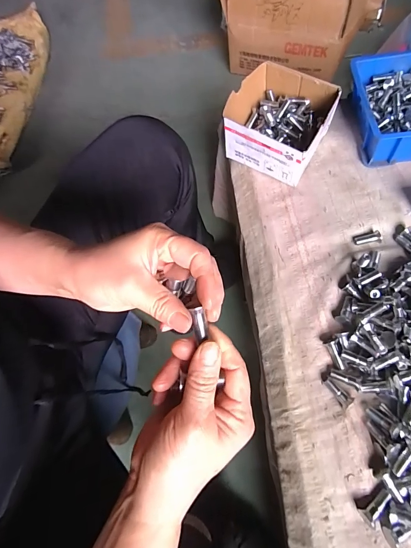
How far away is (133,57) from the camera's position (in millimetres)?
1134

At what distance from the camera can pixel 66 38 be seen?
121.6 cm

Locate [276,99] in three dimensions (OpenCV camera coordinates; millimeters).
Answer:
(122, -295, 476)

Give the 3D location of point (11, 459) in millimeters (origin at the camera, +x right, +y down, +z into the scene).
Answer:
(-122, 117, 242)

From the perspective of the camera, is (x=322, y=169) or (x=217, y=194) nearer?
(x=322, y=169)

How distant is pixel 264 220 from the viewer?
1.459 feet

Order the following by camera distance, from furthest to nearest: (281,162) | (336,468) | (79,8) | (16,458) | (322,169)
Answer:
(79,8)
(322,169)
(281,162)
(336,468)
(16,458)

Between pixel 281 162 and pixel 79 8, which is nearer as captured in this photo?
pixel 281 162

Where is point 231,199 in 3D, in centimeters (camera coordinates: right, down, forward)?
(6.5, -17.6, 69.0)

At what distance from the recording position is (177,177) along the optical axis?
0.405 meters

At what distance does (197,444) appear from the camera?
0.708 feet

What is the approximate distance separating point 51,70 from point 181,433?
1.342 metres

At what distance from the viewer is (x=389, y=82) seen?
17.35 inches

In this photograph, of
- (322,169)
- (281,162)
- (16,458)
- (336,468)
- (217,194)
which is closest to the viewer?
(16,458)

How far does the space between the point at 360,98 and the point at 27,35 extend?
1.321 meters

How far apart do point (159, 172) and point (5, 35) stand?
4.340 feet

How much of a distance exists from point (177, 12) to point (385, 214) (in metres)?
1.403

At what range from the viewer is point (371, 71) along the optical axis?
446 millimetres

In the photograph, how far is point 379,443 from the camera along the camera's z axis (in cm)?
33.0

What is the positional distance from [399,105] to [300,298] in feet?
1.145

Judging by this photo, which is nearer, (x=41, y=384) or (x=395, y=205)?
(x=41, y=384)

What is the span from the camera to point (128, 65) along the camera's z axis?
1.130m

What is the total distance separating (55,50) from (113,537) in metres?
1.457
